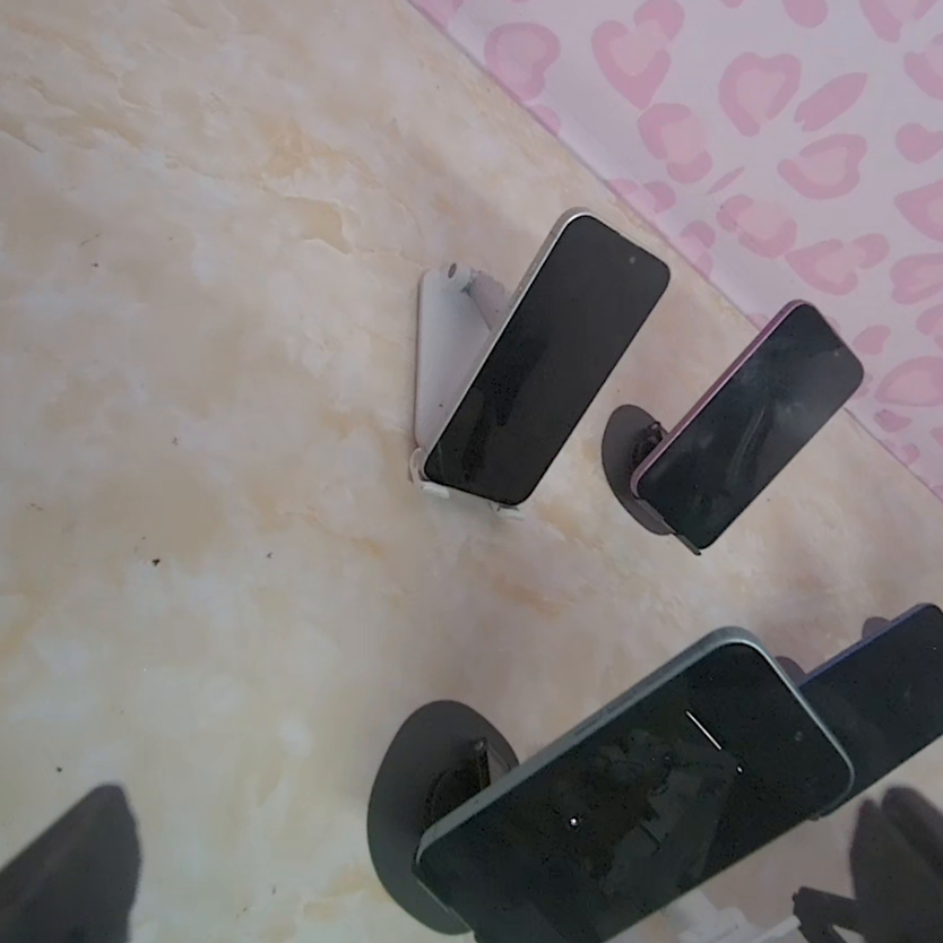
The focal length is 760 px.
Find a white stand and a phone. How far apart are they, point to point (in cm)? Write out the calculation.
White stand: pixel (459, 296), depth ~ 45.2 cm
Phone: pixel (708, 762), depth ~ 25.5 cm
Difference in the image plane ~ 19.4 cm
Depth difference = 45.2 - 25.5 = 19.7 cm
Distance = sqrt(difference in the image plane**2 + depth difference**2) = sqrt(19.4**2 + 19.7**2) = 27.6 cm
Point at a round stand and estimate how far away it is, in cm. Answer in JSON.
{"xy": [451, 753], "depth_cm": 35.0}
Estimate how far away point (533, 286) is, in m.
0.34
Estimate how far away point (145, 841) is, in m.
0.26
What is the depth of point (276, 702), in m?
0.31
